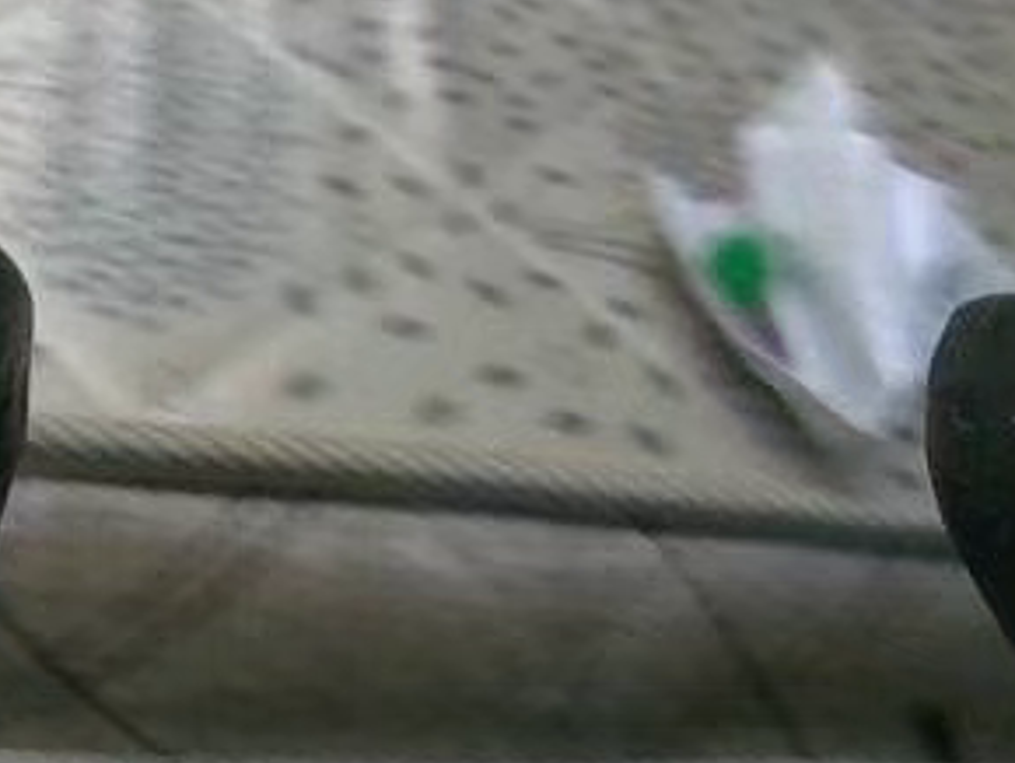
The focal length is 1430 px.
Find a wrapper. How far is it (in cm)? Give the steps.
Location: (820, 264)
Opposite edges: (733, 355), (924, 175)
Size in the image = √((924 − 733)² + (355 − 175)²) = 262 px
Actual size ≈ 5.8 cm
Distance = focal length × actual size / size in the image = 1430 × 5.8 / 262 = 31.7 cm
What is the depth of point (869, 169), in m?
0.315
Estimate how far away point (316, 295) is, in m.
0.301
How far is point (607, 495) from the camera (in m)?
0.291
